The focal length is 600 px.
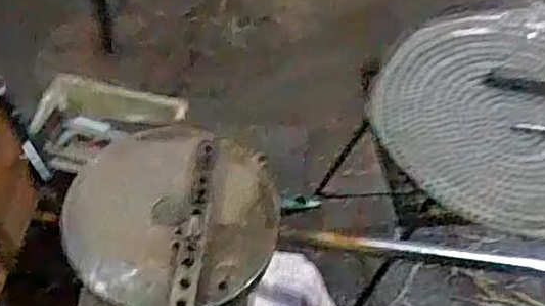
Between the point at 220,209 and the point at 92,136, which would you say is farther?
the point at 92,136

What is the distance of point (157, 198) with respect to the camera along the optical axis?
533mm

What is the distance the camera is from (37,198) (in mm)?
634

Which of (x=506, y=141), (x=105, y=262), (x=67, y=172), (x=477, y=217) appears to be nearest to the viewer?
(x=105, y=262)

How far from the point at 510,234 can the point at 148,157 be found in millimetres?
465

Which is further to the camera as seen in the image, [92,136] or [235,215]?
[92,136]

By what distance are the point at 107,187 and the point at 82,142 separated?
19.8cm

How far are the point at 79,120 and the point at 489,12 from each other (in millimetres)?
652

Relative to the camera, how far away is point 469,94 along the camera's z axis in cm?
92.9

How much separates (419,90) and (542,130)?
167mm

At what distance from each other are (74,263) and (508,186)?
57.7cm

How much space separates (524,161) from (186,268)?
54.9cm

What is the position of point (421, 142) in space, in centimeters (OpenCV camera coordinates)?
(19.6, -1.1, 86.1)

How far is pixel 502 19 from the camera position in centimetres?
99.6

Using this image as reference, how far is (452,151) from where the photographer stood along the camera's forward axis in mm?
856

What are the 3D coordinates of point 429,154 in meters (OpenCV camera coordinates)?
(0.205, 0.004, 0.849)

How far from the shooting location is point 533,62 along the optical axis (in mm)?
961

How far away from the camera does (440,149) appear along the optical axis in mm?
858

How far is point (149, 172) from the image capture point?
0.552 meters

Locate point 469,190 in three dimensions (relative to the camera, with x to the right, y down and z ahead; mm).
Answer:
(247, 51, 817)

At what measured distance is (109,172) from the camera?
0.548 meters

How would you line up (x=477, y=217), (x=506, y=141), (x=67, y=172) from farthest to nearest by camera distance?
(x=506, y=141)
(x=477, y=217)
(x=67, y=172)

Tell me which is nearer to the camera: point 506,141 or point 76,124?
point 76,124
